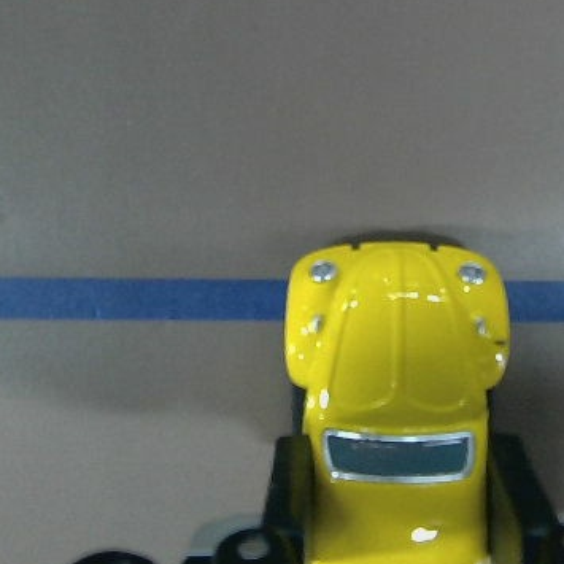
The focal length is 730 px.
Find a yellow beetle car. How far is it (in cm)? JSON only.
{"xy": [397, 324], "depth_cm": 15.0}
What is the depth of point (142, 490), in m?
0.184
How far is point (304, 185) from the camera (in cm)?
17.6
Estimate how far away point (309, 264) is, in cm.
16.1
